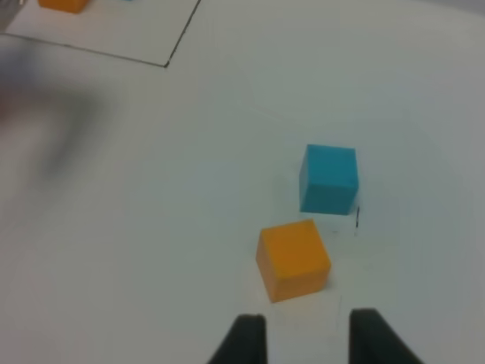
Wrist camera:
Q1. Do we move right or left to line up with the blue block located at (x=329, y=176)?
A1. right

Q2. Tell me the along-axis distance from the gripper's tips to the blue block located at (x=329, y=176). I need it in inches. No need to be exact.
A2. 12

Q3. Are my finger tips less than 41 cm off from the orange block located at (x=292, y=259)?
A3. yep

